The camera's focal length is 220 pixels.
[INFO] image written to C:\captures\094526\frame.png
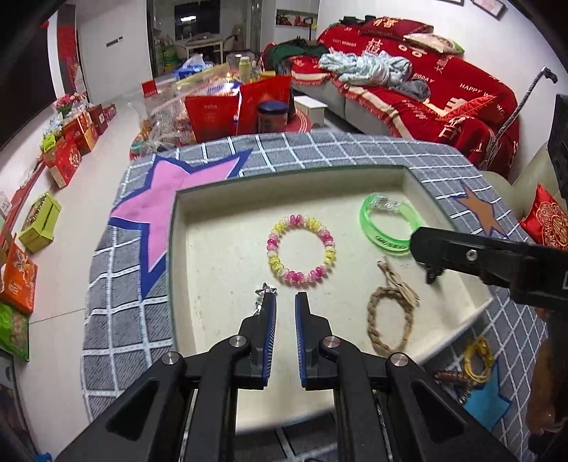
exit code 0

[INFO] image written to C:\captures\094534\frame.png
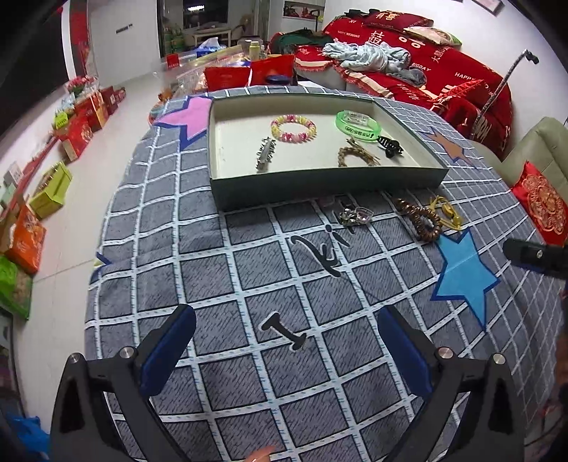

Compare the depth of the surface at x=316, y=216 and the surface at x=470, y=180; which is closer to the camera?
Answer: surface at x=316, y=216
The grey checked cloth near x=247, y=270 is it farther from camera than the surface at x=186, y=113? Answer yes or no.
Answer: no
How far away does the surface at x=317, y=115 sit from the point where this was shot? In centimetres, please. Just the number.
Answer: 31.6
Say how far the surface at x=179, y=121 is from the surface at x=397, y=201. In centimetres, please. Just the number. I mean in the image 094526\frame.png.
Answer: 65.7
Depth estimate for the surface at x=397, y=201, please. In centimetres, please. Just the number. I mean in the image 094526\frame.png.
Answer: 23.6
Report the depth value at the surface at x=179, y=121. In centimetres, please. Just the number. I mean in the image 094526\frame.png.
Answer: 55.1
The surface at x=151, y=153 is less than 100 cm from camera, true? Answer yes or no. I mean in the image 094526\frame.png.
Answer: yes
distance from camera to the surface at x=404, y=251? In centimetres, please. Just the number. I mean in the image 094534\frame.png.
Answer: 18.3
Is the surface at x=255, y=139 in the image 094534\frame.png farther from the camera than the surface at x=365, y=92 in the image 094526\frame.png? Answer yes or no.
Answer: no
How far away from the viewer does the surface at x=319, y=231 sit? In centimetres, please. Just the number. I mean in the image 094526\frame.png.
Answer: 21.0
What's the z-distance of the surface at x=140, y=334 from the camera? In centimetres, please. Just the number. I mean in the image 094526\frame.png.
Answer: 14.4
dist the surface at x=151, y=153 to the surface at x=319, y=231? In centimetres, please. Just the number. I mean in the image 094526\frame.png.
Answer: 62.3
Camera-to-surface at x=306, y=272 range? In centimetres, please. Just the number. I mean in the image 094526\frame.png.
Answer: 18.9
